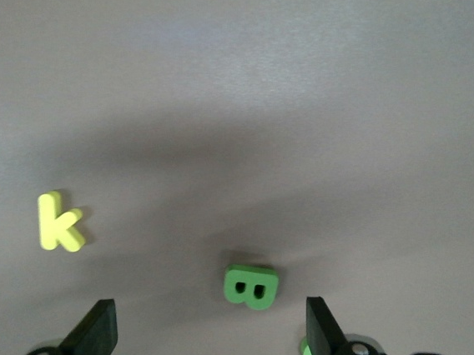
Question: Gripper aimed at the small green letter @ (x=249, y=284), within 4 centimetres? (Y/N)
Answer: Y.

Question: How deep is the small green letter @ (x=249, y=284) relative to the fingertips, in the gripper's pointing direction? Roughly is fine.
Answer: 3 centimetres.

